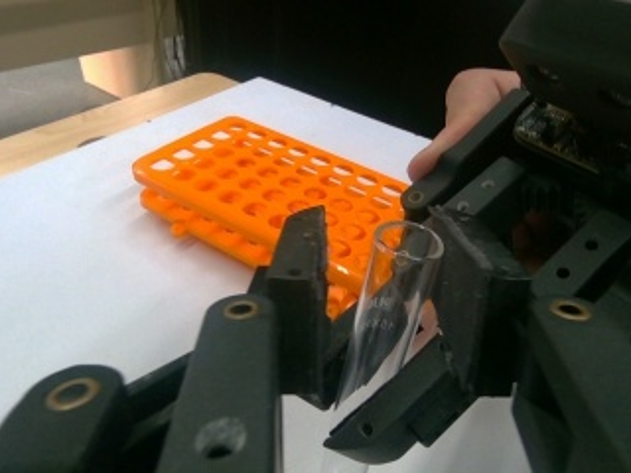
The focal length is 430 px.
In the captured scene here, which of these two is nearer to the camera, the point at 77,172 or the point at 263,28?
the point at 77,172

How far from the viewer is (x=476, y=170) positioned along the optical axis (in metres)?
0.132

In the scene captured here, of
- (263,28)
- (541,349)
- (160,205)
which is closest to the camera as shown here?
(541,349)

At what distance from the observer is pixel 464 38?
3.235ft

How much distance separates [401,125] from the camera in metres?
1.185

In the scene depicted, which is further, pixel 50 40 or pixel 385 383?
pixel 50 40

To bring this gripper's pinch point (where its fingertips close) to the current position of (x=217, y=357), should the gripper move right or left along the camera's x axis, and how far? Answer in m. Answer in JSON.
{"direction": "left", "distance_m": 0.029}

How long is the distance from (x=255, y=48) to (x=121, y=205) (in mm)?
1185

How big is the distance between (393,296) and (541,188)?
70 millimetres

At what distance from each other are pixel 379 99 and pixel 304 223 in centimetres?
117.8

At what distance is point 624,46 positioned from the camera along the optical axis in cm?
8.0

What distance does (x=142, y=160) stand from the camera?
0.336 metres

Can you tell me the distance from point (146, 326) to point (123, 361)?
2.8 cm

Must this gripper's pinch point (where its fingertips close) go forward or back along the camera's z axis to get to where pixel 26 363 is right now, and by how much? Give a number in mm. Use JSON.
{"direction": "forward", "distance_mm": 141}

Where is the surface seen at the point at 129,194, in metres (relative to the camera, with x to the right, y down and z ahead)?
(-0.163, -0.037, 0.383)

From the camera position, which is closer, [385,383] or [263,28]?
[385,383]

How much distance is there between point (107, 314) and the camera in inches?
11.16

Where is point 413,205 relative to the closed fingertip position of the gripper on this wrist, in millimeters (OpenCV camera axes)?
(15, -11, 20)

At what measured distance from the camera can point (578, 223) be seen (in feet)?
0.381

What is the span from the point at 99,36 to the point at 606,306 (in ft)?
6.093

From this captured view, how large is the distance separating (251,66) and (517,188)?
144.2cm

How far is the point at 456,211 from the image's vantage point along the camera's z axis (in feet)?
0.370

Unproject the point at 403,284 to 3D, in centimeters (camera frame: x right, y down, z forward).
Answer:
(1.7, 0.9, 8.1)

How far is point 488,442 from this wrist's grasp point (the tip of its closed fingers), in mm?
191

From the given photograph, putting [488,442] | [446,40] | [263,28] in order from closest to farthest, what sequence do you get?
[488,442] < [446,40] < [263,28]

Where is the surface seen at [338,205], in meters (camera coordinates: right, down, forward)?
(0.017, -0.023, 0.321)

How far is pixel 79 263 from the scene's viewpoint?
316 millimetres
